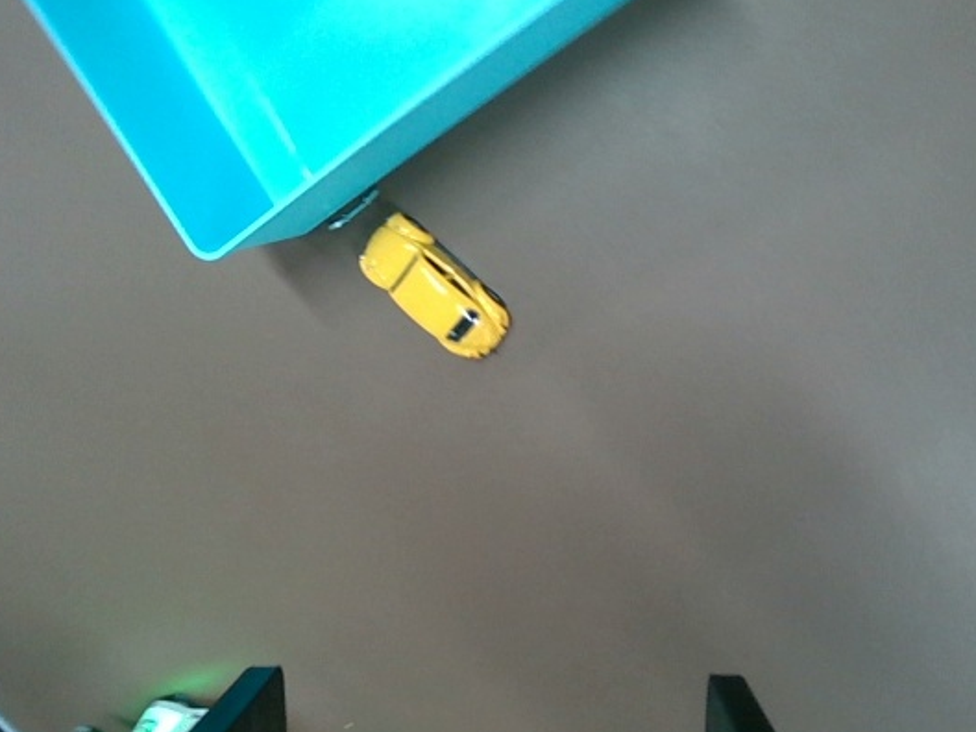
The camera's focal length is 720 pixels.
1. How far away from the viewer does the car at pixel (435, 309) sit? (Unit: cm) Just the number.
45.2
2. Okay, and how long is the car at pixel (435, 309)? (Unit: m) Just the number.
0.109
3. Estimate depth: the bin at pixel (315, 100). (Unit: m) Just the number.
0.464
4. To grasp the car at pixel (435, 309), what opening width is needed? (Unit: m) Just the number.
0.045
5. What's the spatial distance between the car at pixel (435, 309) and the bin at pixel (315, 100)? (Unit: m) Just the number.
0.161
